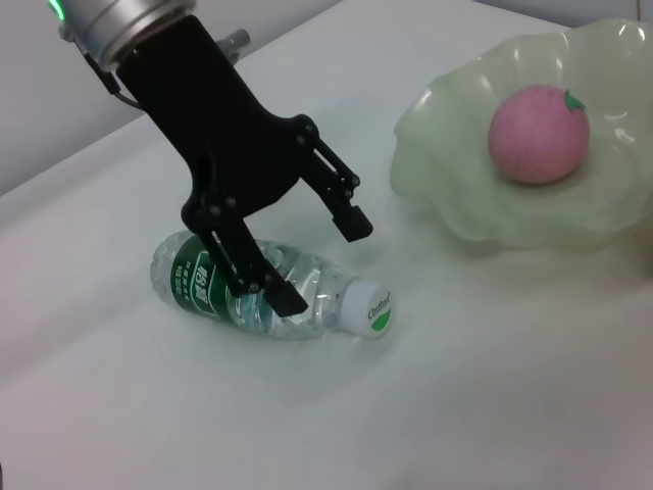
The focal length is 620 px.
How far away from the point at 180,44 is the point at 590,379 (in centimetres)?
25.2

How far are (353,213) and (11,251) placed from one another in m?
0.440

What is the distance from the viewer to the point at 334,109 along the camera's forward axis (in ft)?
2.008

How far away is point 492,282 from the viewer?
37.9 centimetres

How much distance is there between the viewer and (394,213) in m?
0.460

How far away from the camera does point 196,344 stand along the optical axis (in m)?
0.434

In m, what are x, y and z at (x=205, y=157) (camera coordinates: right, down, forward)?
(-0.059, -0.041, 0.287)

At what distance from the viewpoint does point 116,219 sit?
606mm

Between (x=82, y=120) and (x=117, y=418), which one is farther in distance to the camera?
(x=82, y=120)

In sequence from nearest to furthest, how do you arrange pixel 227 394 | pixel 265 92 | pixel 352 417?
pixel 352 417
pixel 227 394
pixel 265 92

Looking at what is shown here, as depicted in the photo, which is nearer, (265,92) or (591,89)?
(591,89)

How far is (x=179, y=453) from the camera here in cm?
37.0

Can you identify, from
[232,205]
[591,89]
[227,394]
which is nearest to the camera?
[232,205]

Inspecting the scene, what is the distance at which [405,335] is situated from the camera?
0.373 metres

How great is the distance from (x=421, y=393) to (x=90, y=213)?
0.433 meters

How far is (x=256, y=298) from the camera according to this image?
14.79 inches

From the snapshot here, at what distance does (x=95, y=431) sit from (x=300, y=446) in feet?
0.500

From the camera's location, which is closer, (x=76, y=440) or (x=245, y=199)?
(x=245, y=199)

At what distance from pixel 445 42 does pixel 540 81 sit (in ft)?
0.621

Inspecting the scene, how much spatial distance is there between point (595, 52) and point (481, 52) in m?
0.157

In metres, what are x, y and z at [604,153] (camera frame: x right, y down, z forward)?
(0.184, -0.063, 0.421)

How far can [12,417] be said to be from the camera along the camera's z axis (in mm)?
448

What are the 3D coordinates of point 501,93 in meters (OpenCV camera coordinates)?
(0.126, -0.115, 0.466)
